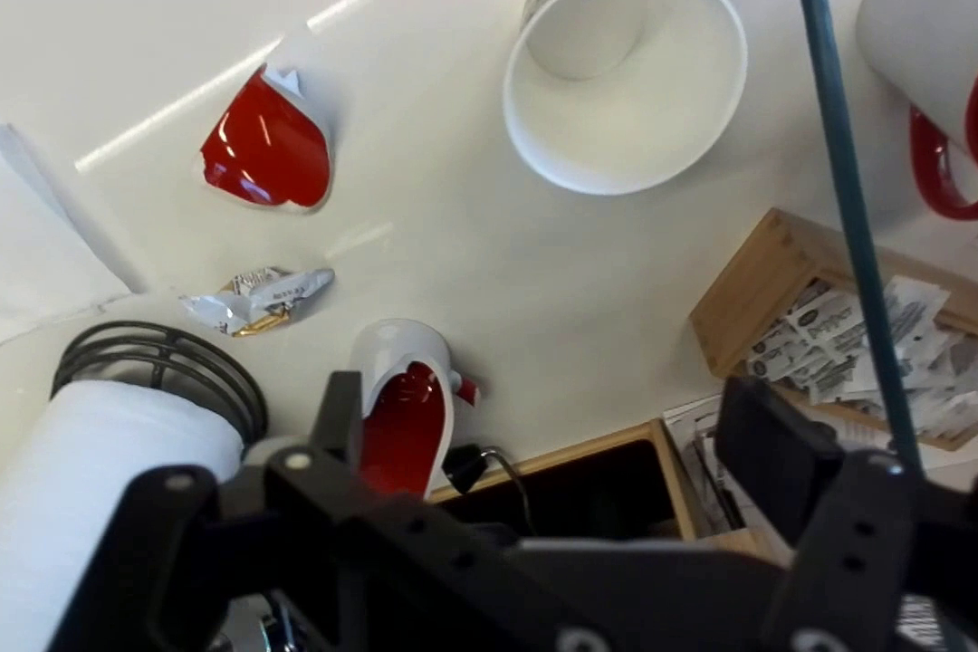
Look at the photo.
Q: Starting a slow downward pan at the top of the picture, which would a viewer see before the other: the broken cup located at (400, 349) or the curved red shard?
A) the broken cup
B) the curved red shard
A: B) the curved red shard
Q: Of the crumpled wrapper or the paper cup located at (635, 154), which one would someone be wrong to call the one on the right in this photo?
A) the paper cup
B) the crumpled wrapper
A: B) the crumpled wrapper
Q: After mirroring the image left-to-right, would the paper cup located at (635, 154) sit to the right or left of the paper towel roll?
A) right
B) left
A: B) left
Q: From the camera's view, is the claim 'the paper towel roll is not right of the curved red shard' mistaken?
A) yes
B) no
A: B) no
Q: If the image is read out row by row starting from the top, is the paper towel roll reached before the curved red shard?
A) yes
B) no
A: B) no
